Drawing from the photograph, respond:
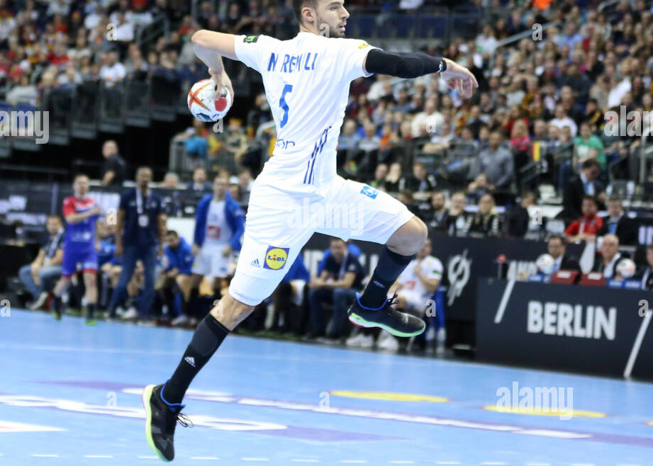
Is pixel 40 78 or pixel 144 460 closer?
pixel 144 460

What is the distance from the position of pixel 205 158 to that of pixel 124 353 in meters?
8.77

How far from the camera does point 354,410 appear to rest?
11.0 m

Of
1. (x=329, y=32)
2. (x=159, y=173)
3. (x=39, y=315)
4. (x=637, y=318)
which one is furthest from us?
(x=159, y=173)

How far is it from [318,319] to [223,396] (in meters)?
6.55

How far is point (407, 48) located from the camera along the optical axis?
85.6 feet

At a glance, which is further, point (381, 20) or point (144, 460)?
point (381, 20)

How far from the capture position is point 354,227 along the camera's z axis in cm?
718

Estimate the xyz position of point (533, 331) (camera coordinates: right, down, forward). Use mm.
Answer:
(2520, 1195, 15847)

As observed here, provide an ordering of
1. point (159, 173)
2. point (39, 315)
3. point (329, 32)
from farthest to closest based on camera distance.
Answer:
point (159, 173)
point (39, 315)
point (329, 32)

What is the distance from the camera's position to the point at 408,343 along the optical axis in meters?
17.7

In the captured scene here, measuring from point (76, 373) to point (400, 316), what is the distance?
5648 mm

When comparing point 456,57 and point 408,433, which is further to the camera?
point 456,57

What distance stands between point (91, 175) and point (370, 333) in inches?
410

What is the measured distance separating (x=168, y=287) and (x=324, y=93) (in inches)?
512

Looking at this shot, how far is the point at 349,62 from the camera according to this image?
22.9ft

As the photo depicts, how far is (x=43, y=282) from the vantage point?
20.3m

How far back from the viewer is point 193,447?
852 centimetres

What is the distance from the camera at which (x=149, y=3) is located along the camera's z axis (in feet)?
101

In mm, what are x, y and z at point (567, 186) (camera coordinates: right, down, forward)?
(3223, -621, 17434)

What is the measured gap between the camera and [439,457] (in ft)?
27.8

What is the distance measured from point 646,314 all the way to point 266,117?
38.0ft

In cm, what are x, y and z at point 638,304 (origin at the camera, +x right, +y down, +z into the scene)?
(355, 81, 1483)
